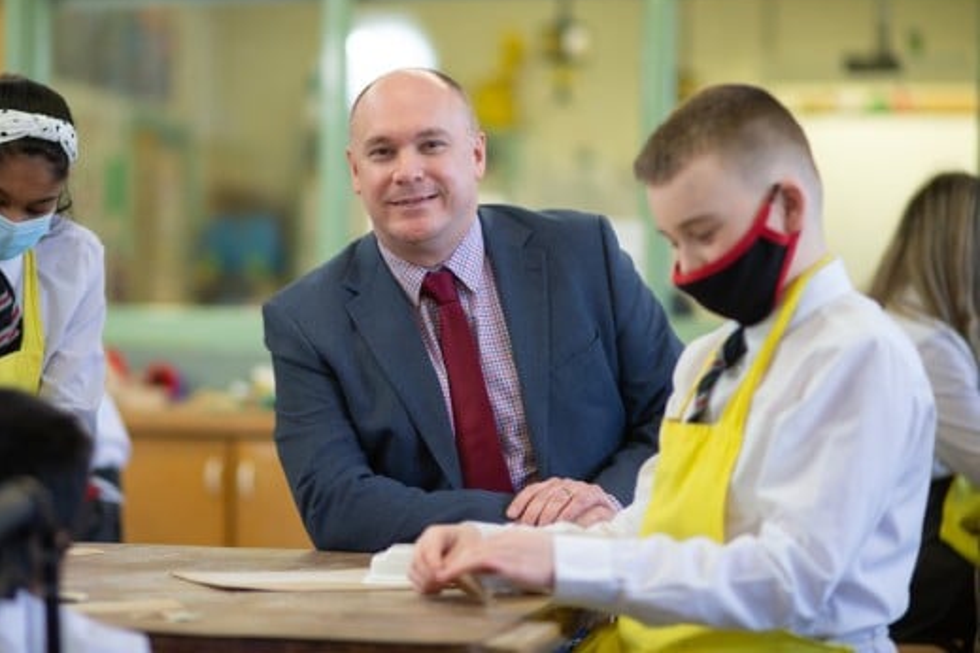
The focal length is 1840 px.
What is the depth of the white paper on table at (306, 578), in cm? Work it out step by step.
Endpoints: (194, 583), (396, 580)
True size ≈ 25.8 cm
Size in the image = √((396 − 194)² + (583 − 580)²) = 202 px
Distance = focal length × true size ÷ size in the image = 1840 × 25.8 ÷ 202 = 235.0 cm
